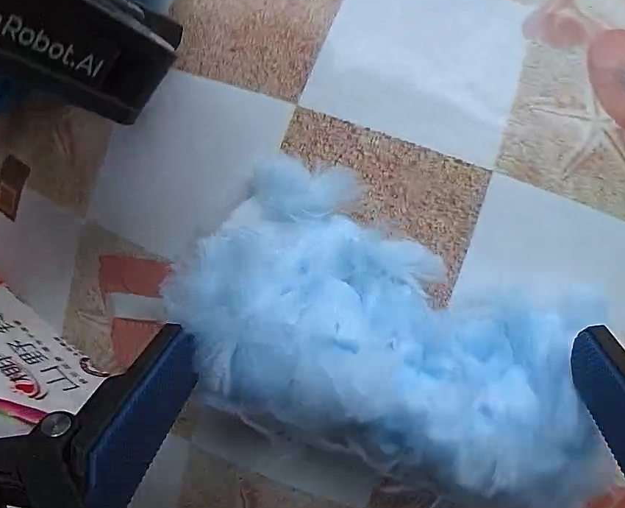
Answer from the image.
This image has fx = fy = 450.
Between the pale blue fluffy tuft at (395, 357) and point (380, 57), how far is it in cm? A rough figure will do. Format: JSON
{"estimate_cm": 9}
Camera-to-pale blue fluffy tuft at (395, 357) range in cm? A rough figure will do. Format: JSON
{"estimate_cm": 11}
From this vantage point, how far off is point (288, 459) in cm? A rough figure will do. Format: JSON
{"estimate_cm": 15}
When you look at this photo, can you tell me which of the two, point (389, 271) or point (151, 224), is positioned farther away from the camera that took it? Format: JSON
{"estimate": "point (151, 224)"}
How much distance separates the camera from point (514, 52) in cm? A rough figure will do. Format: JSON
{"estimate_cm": 13}
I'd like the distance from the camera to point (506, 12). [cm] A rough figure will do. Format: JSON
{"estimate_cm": 13}
